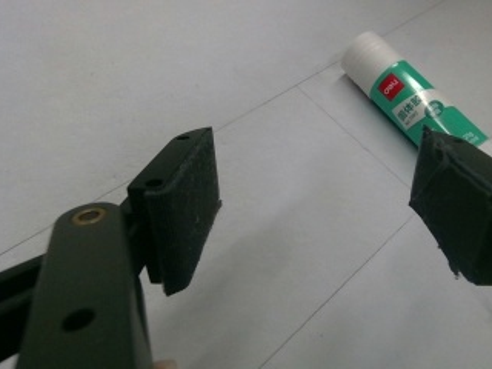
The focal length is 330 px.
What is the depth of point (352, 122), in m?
0.175
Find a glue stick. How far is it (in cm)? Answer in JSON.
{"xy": [415, 96], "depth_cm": 15.6}
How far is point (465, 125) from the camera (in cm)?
14.9
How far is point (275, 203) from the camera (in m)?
0.146
